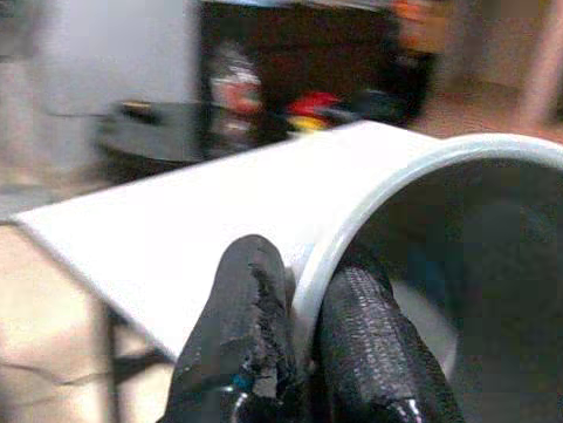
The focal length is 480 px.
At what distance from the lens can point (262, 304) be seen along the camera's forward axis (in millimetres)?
61

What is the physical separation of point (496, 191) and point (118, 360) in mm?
497

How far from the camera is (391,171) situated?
75 mm

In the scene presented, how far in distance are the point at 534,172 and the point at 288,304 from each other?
47 millimetres

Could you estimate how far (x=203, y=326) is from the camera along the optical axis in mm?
61

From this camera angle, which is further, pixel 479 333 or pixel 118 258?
pixel 118 258

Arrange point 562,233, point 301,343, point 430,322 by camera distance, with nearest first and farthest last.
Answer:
point 301,343 < point 562,233 < point 430,322

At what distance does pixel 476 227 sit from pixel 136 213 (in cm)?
40.3

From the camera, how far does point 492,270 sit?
11.4cm

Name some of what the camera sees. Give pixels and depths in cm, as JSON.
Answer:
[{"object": "pale grey bowl", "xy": [492, 246], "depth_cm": 11.1}]

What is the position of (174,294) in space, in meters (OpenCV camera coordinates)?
(-0.082, 0.063, 0.360)

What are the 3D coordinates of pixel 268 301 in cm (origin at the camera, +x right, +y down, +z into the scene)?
(-0.2, 1.2, 6.1)

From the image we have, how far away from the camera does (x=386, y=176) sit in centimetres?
7.4

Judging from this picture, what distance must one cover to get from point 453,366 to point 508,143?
68 mm

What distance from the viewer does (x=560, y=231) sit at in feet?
0.307

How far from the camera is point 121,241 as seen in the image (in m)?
0.416

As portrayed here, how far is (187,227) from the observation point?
0.454 meters

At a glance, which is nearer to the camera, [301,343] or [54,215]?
[301,343]
